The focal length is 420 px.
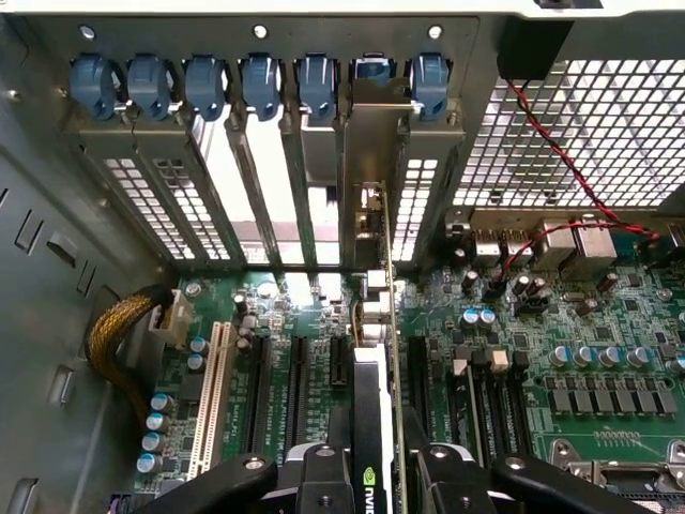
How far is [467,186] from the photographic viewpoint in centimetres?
21.1

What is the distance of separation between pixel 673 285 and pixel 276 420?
0.774 ft

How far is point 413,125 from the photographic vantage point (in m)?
0.154

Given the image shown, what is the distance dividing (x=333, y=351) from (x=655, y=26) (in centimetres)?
18.4

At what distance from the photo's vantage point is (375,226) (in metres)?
0.195

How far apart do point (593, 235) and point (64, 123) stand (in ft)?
0.822

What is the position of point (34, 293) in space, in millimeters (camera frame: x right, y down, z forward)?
(-107, 11, 145)

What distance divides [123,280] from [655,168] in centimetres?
25.9

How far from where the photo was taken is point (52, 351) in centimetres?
15.4

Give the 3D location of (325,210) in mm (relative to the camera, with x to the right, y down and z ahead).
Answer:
(-7, -24, 198)

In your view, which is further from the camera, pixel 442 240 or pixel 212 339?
pixel 442 240

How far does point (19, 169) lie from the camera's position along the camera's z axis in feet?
0.451

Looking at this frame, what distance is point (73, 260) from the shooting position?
16.5 centimetres

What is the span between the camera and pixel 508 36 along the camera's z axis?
133 millimetres

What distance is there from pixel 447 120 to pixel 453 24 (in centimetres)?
3.1

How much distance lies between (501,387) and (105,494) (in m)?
0.189

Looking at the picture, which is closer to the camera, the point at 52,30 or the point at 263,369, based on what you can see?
the point at 52,30

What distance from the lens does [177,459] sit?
198 mm

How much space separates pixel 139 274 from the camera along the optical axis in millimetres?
217

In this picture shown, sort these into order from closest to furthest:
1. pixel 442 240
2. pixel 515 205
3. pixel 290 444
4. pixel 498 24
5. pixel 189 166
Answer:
pixel 498 24 < pixel 189 166 < pixel 290 444 < pixel 515 205 < pixel 442 240

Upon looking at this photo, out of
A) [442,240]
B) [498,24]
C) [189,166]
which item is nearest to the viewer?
[498,24]

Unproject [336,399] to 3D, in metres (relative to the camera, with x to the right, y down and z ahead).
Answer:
(-0.003, 0.070, 0.212)

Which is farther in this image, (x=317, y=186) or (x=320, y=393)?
(x=320, y=393)
